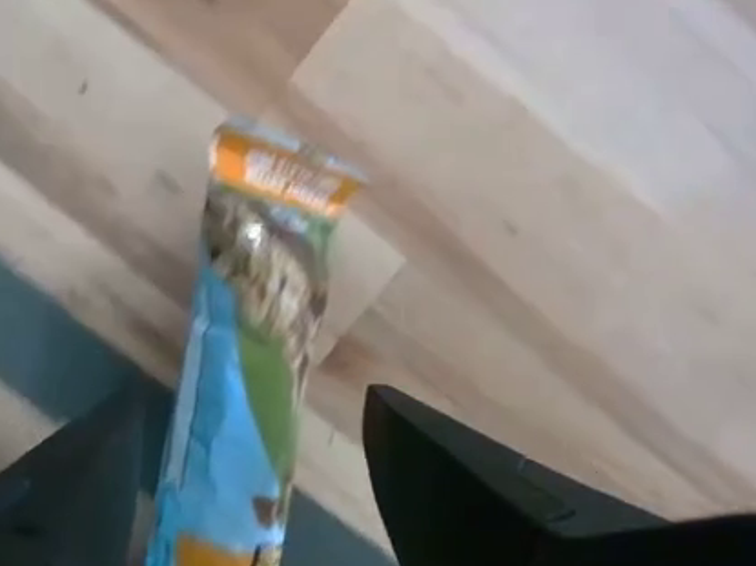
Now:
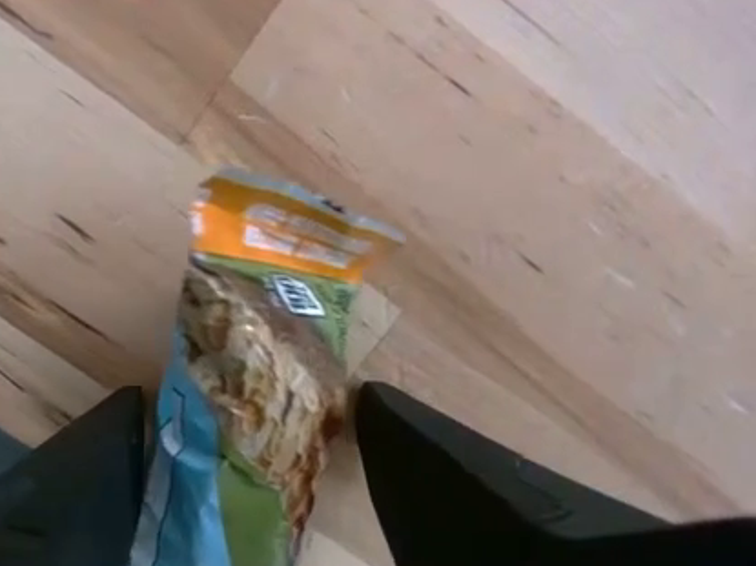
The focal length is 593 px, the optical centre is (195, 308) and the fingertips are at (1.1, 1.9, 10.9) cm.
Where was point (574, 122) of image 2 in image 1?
[536, 122]
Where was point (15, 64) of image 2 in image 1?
[134, 63]
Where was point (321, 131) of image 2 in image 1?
[353, 122]
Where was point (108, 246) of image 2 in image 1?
[191, 196]
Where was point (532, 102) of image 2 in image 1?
[505, 105]
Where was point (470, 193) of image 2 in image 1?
[462, 172]
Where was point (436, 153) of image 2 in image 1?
[437, 141]
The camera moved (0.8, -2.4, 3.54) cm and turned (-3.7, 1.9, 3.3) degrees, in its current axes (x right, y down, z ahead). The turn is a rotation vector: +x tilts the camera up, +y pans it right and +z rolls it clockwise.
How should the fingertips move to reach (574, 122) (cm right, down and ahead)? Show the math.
Same point in image 1: (536, 122)
Lens distortion: small
Corrected for the turn = (536, 122) rotated by (3.7, -1.9, -3.3) degrees = (506, 64)
Disparity in x = 506 - 574 = -68 px
Pixels from centre = 506 - 195 = 311 px
Depth = (focal length * move right - pixels from centre * move ahead) / disparity = (593 * 0.8 - 311 * 3.54) / (-68) = (474.4 - 1100.94) / (-68) = -626.54 / (-68) = 9.2 cm
Right of the camera = (x - centre x) * depth / focal length = (574 - 195) * 9.2 / 593 = 5.9 cm
Down from the camera = (y - centre y) * depth / focal length = (122 - 308) * 9.2 / 593 = -2.9 cm
Offset = (right, down, depth) - fingertips = (5.9, -2.9, 9.2) - (1.1, 1.9, 10.9) = (4.8, -4.8, -1.7) cm
If I closed now, would that point be between the fingertips? no
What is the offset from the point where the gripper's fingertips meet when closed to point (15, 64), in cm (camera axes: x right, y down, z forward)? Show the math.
Same point in image 1: (134, 63)
Lens distortion: small
Corrected for the turn = (134, 63) rotated by (3.7, -1.9, -3.3) degrees = (96, 20)
Disparity in x = 96 - 15 = 81 px
Pixels from centre = 96 - 195 = -99 px
Depth = (focal length * move right - pixels from centre * move ahead) / disparity = (593 * 0.8 - (-99) * 3.54) / 81 = (474.4 - (-350.46)) / 81 = 824.86 / 81 = 10.2 cm
Right of the camera = (x - centre x) * depth / focal length = (15 - 195) * 10.2 / 593 = -3.1 cm
Down from the camera = (y - centre y) * depth / focal length = (64 - 308) * 10.2 / 593 = -4.2 cm
Offset = (right, down, depth) - fingertips = (-3.1, -4.2, 10.2) - (1.1, 1.9, 10.9) = (-4.2, -6.1, -0.7) cm
If I closed now, would that point be between the fingertips? no
